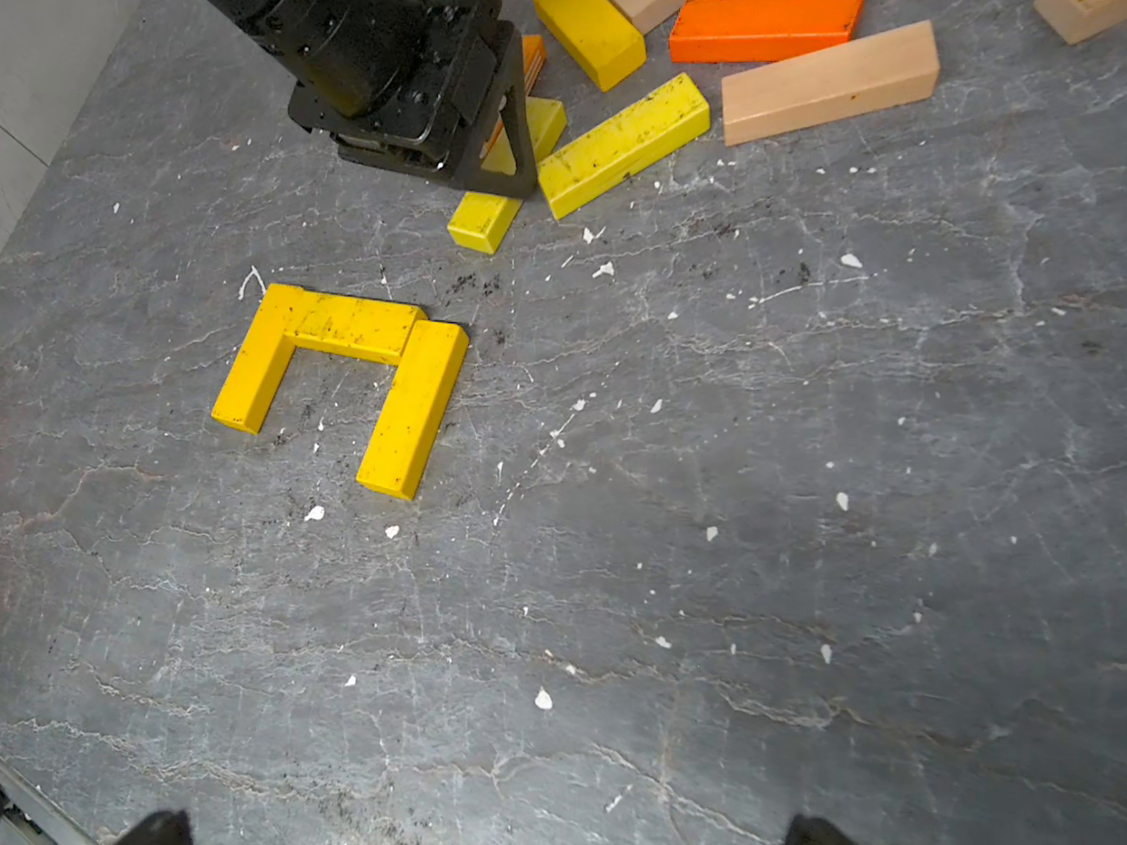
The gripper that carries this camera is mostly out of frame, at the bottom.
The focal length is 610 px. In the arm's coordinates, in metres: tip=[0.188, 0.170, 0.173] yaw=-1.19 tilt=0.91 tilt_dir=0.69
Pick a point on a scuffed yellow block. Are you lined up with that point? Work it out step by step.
Scuffed yellow block: pixel (484, 217)
Spot straight below the gripper: (650, 799)
Gap right in the picture ≈ -0.064 m
Gap up in the picture ≈ 0.276 m
Picture right, in the arm's axes = (cos(yaw), sin(yaw)) = (cos(-1.19), sin(-1.19)) = (0.372, -0.928)
Picture up, in the arm's axes = (-sin(yaw), cos(yaw)) = (0.928, 0.372)
Move = gap right * picture right + gap up * picture up = -0.064 * (0.372, -0.928) + 0.276 * (0.928, 0.372) = (0.232, 0.162) m
New position = tip + move = (0.188, 0.170) + (0.232, 0.162) = (0.420, 0.332) m
Distance to move = sqrt(0.232^2 + 0.162^2) = 0.283 m
Lined up (within 0.02 m)? 0.283 >= 0.02, so no
